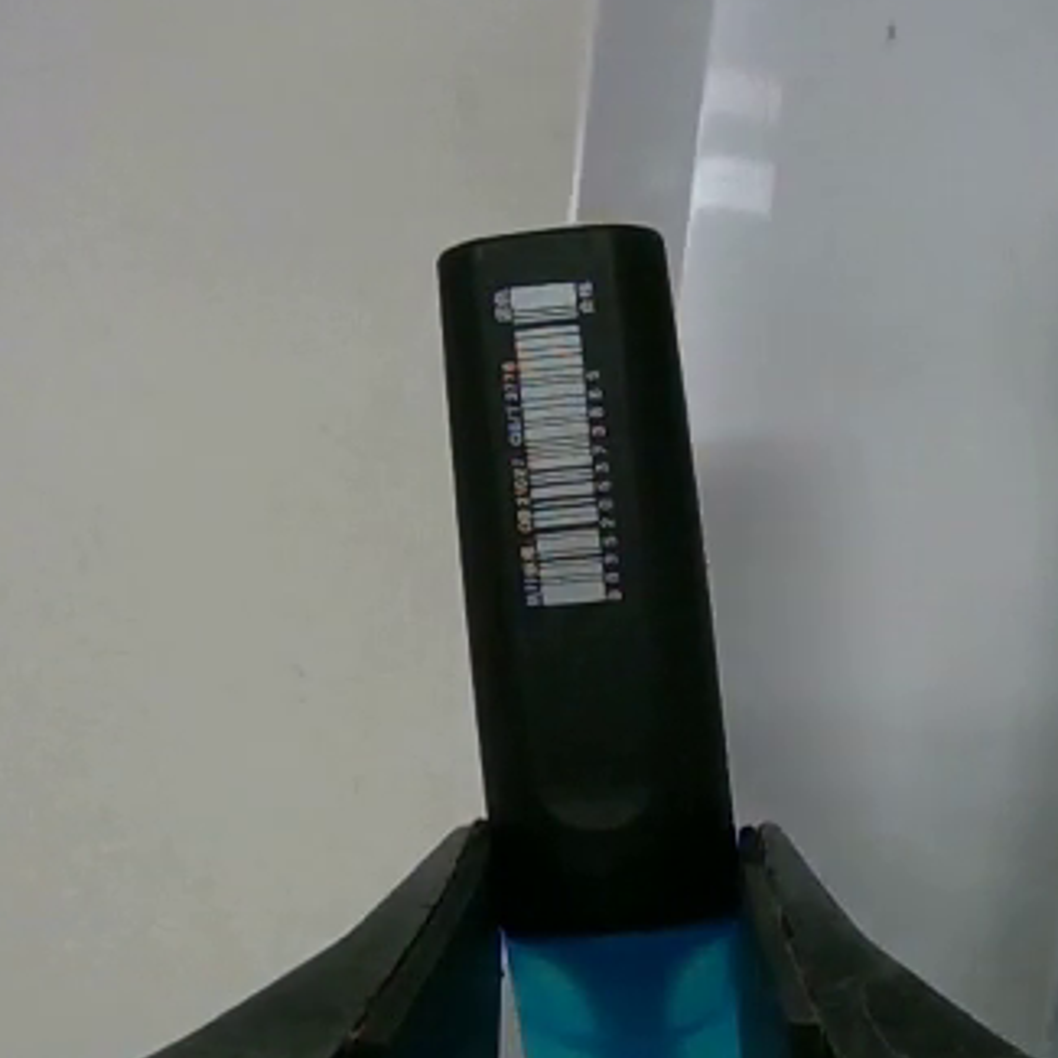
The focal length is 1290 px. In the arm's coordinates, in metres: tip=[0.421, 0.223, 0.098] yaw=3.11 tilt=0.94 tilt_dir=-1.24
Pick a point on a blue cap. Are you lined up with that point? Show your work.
Blue cap: at (633, 1049)
Going straight down, the gripper lands at: (625, 852)
Error right in the picture ≈ 0.005 m
Error up in the picture ≈ -0.020 m
Picture right, in the arm's axes = (cos(yaw), sin(yaw)) = (cos(3.11), sin(3.11)) = (-1.000, 0.032)
Picture up, in the arm's axes = (-sin(yaw), cos(yaw)) = (-0.032, -1.000)
Move = error right · picture right + error up · picture up = 0.005 · (-1.000, 0.032) + (-0.020) · (-0.032, -1.000) = (-0.004, 0.020) m
New position = tip + move = (0.421, 0.223) + (-0.004, 0.020) = (0.417, 0.243) m
Distance to move = √((-0.004)² + 0.020²) = 0.02040 m
Lined up (within 0.02 m)? 0.02040 ≥ 0.02, so no
